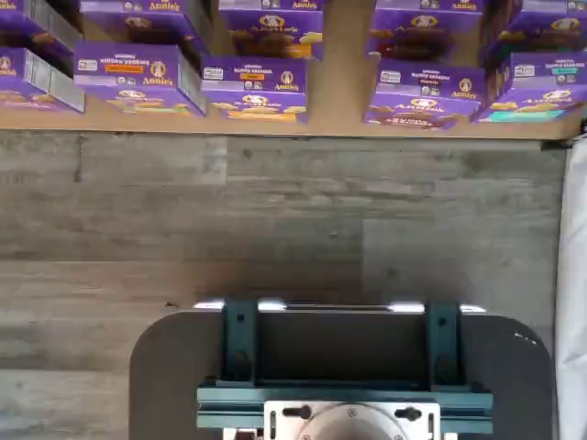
- Which is nearer to us in this shot, the spot at pixel (515,22) or the spot at pixel (52,240)?
- the spot at pixel (515,22)
- Please tell me whether the spot at pixel (52,148) or the spot at pixel (320,308) is farther from the camera.
- the spot at pixel (52,148)
- how far away is the spot at pixel (61,170) from the camera in this shot
- ~39.4 inches
- The spot at pixel (69,388) — depth?
- ~39.4 inches
- how far is it the spot at pixel (61,170) to the spot at pixel (69,388)
- ~15.4 inches
- How far is the spot at pixel (515,22) located from the spot at pixel (52,240)?
- ~32.7 inches
